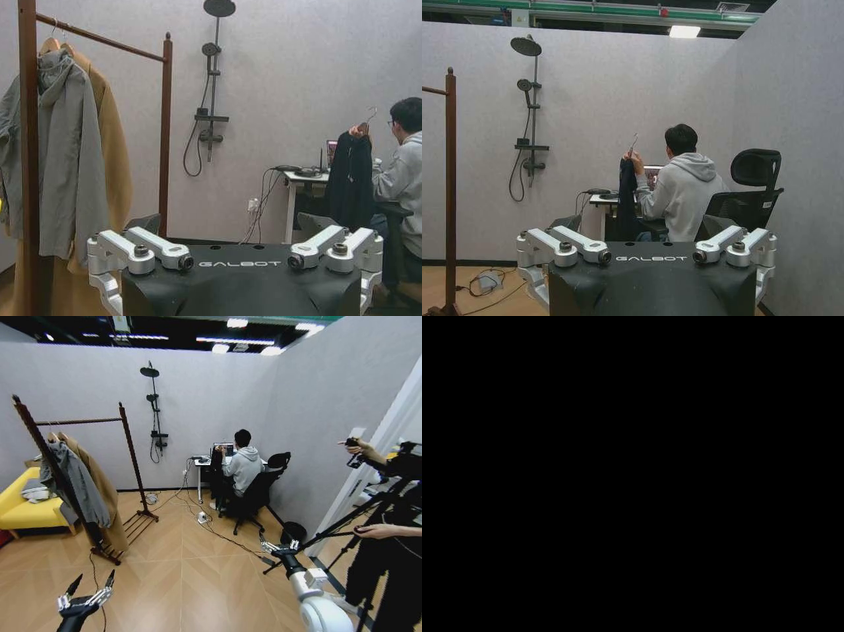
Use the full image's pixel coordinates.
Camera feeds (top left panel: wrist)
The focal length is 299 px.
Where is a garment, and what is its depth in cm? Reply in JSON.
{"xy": [350, 181], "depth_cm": 153.6}
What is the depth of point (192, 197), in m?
2.583
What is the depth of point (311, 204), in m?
2.220
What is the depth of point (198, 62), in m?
2.464
